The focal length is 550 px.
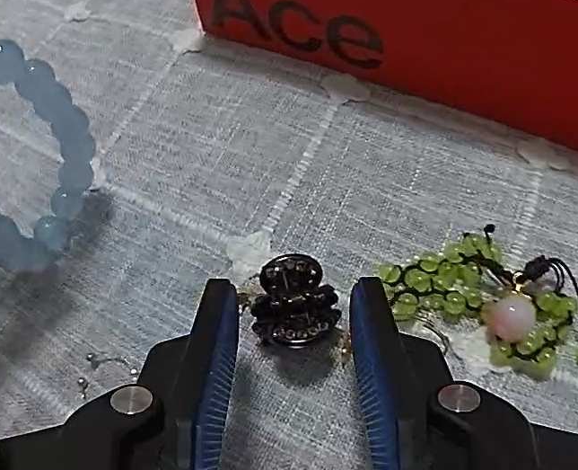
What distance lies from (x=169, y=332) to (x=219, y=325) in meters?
0.056

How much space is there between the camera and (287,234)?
167 millimetres

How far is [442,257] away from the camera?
152 millimetres

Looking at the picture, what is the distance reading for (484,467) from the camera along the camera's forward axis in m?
0.066

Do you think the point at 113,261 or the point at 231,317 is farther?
the point at 113,261

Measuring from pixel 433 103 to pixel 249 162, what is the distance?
0.217ft

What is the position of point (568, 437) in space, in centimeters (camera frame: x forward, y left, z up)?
(7.4, -4.2, -3.3)

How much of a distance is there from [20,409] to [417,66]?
0.545ft

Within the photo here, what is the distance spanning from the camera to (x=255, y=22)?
7.65 inches

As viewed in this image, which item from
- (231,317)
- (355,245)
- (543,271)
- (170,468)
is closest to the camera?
(170,468)

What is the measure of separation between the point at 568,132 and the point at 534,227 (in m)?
0.036

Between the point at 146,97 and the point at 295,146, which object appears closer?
the point at 295,146

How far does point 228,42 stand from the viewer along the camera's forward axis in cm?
21.1

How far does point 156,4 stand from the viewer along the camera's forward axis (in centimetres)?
23.2

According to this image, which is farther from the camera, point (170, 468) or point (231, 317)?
point (231, 317)

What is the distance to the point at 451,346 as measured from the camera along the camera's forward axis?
143 millimetres

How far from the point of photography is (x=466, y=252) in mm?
151

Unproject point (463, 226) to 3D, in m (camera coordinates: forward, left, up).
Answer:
(0.160, -0.052, 0.002)

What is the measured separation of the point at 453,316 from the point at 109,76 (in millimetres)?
160

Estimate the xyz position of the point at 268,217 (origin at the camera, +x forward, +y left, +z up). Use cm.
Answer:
(17.1, 0.6, 0.5)

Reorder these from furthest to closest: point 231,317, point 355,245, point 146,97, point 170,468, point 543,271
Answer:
point 146,97 > point 355,245 > point 543,271 > point 231,317 > point 170,468

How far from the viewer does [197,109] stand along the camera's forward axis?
0.643 ft

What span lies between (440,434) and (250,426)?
0.073 metres
